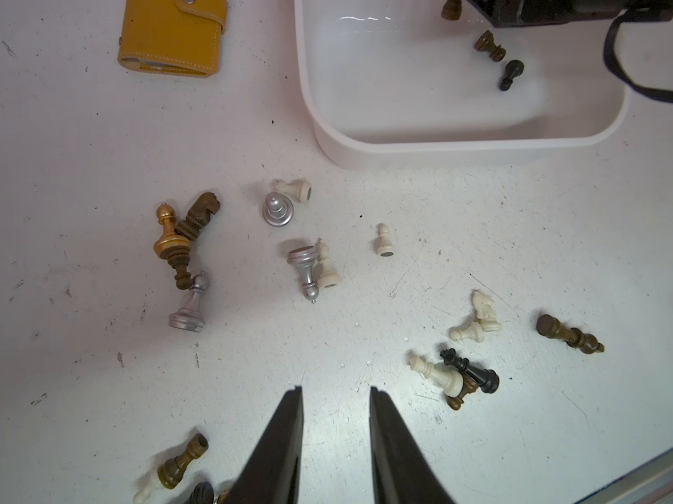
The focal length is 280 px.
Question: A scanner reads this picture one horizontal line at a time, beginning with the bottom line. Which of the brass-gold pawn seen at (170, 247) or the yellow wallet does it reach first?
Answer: the brass-gold pawn

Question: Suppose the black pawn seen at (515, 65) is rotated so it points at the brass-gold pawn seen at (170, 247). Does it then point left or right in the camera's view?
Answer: left

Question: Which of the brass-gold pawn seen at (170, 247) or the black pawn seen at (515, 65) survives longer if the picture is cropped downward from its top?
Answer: the brass-gold pawn

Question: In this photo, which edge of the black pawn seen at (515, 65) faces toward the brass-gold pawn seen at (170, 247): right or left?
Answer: left

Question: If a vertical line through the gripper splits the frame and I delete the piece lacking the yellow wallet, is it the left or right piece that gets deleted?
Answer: right

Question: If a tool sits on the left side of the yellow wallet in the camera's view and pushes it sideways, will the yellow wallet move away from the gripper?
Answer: no

